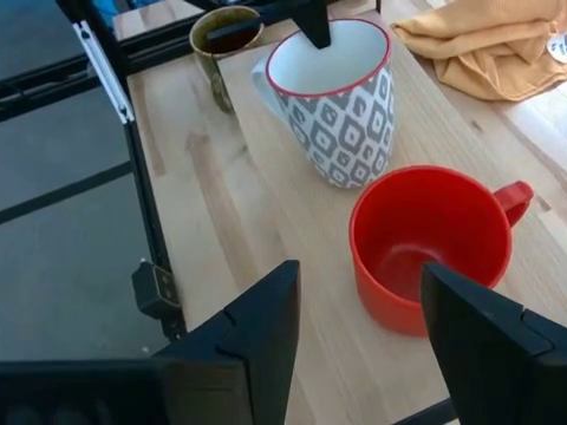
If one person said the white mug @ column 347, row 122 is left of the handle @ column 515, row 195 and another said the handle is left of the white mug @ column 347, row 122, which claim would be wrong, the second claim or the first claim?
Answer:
The second claim
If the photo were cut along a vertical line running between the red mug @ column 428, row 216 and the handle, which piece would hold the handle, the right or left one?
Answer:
Right
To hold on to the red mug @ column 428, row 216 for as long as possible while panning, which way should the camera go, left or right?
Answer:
Right
